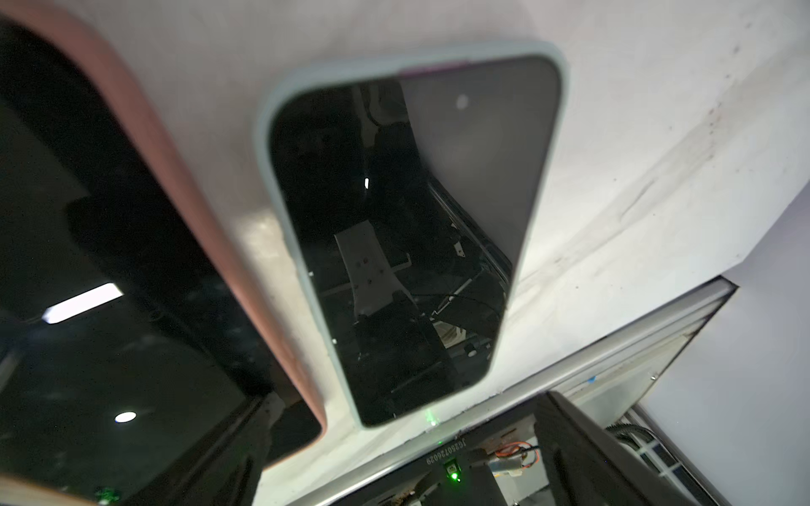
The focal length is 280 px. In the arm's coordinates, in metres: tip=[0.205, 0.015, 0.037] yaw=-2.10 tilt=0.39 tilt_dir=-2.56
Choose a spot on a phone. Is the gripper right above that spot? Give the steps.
Phone: at (403, 148)
Where the gripper would land: (378, 340)
Error right in the image ≈ 0.010 m
Error up in the image ≈ 0.073 m
Image right, in the arm's axes = (cos(yaw), sin(yaw)) = (cos(-2.10), sin(-2.10)) = (-0.505, -0.863)
Image up, in the arm's axes = (-sin(yaw), cos(yaw)) = (0.863, -0.505)
Move = error right × image right + error up × image up = 0.010 × (-0.505, -0.863) + 0.073 × (0.863, -0.505) = (0.058, -0.045) m
New position = tip + move = (0.205, 0.015) + (0.058, -0.045) = (0.263, -0.030) m
Length of the move = √(0.058² + (-0.045)²) = 0.073 m
Lined up (within 0.02 m)? 0.073 ≥ 0.02, so no
